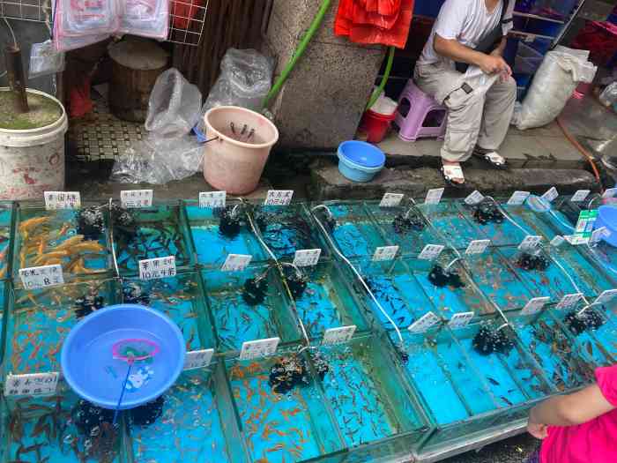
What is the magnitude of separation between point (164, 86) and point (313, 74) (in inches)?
47.2

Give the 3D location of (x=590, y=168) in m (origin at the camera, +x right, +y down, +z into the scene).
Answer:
(3.34, -0.75, 5.47)

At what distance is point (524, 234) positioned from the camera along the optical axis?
12.5 feet

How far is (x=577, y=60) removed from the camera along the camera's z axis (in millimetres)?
5023

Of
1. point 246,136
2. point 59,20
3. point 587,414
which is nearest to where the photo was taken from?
point 587,414

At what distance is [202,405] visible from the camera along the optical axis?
2170 mm

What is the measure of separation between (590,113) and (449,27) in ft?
14.1

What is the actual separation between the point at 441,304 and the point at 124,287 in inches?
76.8

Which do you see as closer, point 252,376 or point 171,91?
point 252,376

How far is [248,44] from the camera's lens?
4059 millimetres

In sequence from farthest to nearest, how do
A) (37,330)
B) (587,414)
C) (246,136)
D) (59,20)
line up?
(246,136) → (59,20) → (37,330) → (587,414)

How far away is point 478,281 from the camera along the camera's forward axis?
3273 mm

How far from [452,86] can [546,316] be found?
2.10 meters

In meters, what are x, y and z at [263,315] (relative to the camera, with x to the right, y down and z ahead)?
(-0.25, 0.48, 2.63)

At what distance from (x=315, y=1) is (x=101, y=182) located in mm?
2037

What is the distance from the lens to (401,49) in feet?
15.7

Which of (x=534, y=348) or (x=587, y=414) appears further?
(x=534, y=348)

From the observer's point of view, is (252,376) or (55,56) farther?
(55,56)

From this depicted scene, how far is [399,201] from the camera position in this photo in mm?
3451

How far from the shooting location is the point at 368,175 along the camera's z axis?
3881mm

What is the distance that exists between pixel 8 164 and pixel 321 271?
1.97 metres

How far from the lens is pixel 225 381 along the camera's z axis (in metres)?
2.15

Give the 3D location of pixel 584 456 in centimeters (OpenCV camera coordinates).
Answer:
(111, 90, 185)
